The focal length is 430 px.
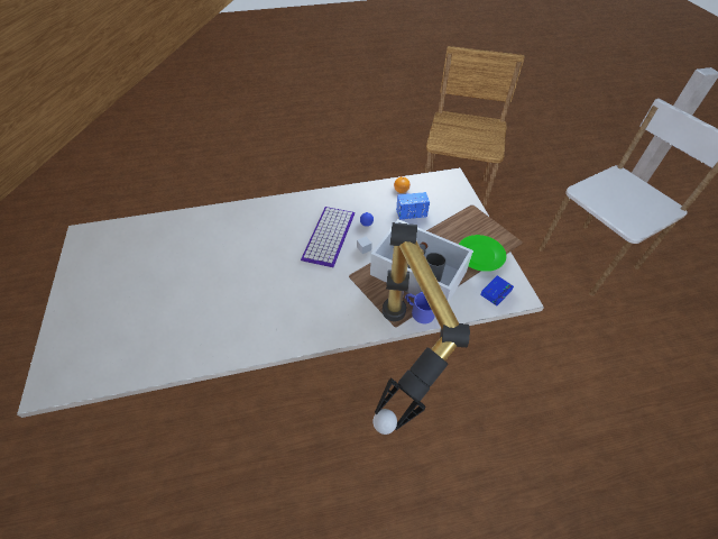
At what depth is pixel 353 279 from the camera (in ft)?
5.155

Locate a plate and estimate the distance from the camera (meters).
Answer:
[485,253], 1.648 meters

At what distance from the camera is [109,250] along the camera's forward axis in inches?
65.18

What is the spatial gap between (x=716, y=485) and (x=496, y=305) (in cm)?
127.5

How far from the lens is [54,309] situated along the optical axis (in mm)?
1486

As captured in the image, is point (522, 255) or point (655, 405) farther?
point (522, 255)

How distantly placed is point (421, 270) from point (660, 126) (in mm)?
1750

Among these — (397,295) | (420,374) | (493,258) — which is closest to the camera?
(420,374)

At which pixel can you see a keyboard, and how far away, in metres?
(328, 237), 1.682 metres

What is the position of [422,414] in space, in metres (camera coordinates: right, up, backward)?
(0.288, -0.660, -1.937)

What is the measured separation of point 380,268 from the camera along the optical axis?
1.522 meters

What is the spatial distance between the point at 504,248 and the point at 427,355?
0.730 m

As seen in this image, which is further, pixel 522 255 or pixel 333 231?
pixel 522 255

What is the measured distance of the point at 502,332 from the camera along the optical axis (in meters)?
2.206

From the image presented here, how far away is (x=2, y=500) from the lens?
67.46 inches

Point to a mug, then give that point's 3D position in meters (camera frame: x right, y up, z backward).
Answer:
(422, 303), at (0.222, -0.120, -1.493)

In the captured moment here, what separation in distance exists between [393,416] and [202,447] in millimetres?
1134

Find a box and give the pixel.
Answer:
(497, 290)

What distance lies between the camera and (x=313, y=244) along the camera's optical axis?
165.9 cm

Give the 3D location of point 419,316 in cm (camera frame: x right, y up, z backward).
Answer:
(20.1, -15.6, -142.7)

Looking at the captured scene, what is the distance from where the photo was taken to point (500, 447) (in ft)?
6.066
